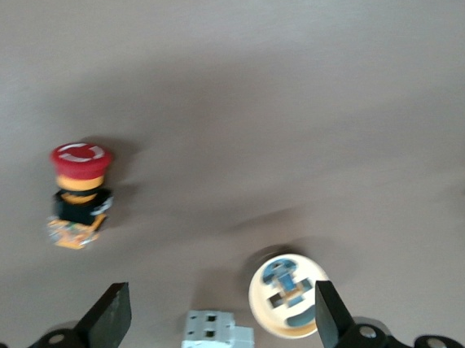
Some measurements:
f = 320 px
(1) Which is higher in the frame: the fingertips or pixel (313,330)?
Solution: the fingertips
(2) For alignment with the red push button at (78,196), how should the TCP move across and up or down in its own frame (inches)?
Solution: 4.2in to the left, then 1.4in up
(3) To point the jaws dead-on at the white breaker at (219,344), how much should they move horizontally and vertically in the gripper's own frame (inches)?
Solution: 0.4in to the left, then 4.1in down
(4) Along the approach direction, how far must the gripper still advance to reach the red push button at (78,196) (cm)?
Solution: ~6.9cm
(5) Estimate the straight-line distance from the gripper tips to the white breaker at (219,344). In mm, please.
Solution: ~146mm
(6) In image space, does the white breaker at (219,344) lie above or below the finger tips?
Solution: below
